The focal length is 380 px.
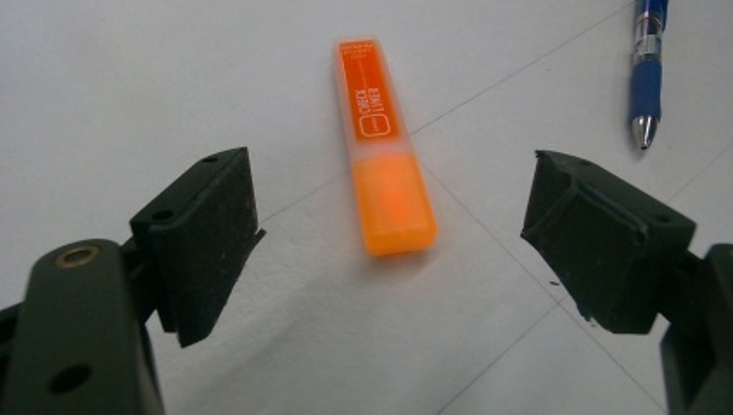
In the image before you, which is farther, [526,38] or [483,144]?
[526,38]

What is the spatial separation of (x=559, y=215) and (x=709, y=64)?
0.633 feet

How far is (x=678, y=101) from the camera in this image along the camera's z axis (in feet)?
0.611

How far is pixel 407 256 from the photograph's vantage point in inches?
5.67

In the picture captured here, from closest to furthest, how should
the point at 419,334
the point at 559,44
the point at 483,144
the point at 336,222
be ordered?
the point at 419,334 < the point at 336,222 < the point at 483,144 < the point at 559,44

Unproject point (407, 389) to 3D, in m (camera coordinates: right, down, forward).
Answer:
(0.013, 0.059, 0.121)

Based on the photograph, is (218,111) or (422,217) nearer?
(422,217)

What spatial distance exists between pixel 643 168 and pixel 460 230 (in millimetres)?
92

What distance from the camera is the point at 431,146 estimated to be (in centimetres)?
17.0

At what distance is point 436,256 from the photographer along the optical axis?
5.68 inches

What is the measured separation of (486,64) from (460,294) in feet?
0.415

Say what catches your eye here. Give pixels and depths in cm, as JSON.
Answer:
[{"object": "highlighter", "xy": [376, 147], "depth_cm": 14.7}]

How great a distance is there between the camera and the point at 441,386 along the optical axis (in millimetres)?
122

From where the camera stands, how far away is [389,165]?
0.470ft

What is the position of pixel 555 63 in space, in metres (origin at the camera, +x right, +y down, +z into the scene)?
(0.101, -0.077, 0.199)

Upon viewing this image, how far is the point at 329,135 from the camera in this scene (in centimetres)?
17.3

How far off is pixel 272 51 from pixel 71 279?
168 millimetres

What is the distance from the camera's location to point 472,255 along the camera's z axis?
0.475 ft
